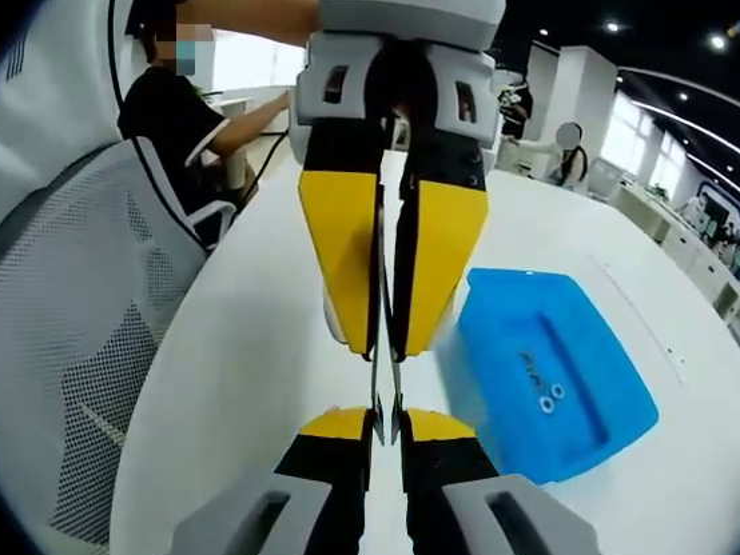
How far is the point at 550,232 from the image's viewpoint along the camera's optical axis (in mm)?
434

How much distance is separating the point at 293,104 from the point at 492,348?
180mm

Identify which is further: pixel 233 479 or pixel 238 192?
pixel 238 192

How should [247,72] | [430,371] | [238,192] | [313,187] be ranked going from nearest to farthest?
1. [313,187]
2. [430,371]
3. [238,192]
4. [247,72]

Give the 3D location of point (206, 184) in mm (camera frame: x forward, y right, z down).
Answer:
(681, -472, -265)

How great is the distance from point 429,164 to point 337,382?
15.4cm

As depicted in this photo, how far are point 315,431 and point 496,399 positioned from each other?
13.4cm

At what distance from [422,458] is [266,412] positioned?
12.4 centimetres

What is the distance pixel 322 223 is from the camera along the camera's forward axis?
71 millimetres

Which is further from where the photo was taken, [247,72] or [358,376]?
[247,72]

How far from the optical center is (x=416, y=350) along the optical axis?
0.07m

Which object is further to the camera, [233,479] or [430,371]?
[430,371]

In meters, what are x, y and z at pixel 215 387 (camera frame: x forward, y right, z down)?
(0.164, -0.108, 0.075)

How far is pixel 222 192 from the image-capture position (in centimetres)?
76.5

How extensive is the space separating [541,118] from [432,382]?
182.48 inches

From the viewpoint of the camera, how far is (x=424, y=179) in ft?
0.25

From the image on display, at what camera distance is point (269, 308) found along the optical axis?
22.9 centimetres

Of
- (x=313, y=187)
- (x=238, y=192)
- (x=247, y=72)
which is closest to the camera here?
(x=313, y=187)

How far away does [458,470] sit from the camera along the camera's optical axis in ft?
0.20

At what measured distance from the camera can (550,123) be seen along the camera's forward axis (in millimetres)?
2941

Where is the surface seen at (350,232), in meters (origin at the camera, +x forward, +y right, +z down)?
(0.071, -0.005, -0.011)

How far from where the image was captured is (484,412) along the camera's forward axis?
6.70 inches

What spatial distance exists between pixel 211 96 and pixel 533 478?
4623 mm
